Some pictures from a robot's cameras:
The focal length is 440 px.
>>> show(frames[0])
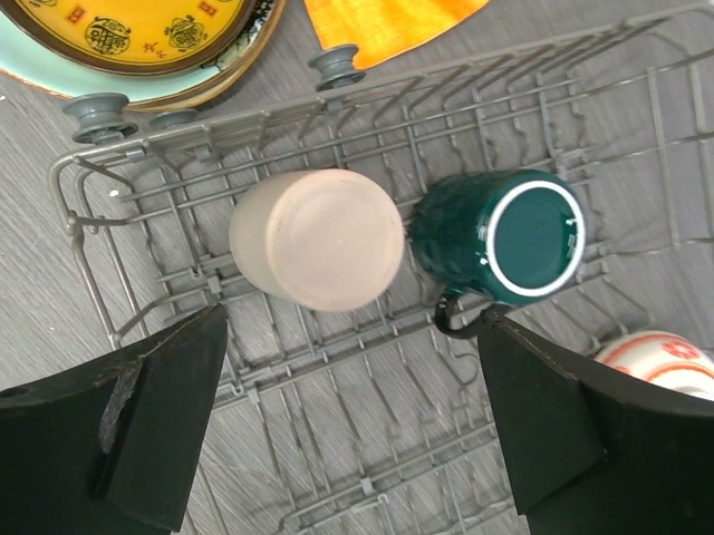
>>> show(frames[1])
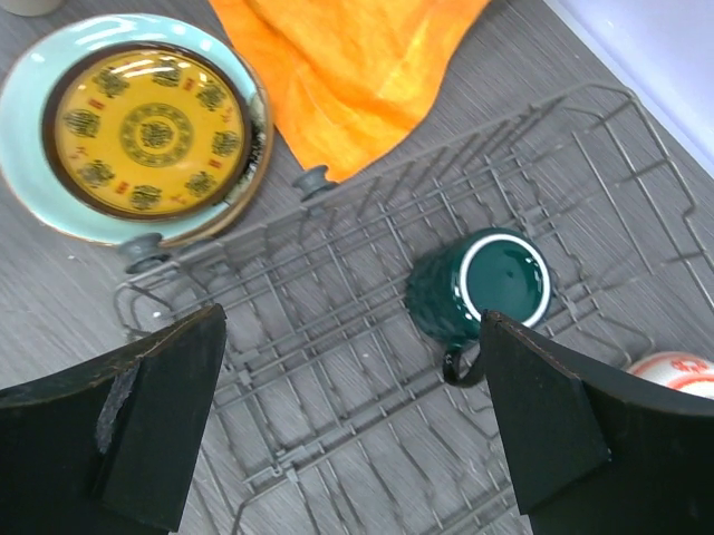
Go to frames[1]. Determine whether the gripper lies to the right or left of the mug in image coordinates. left
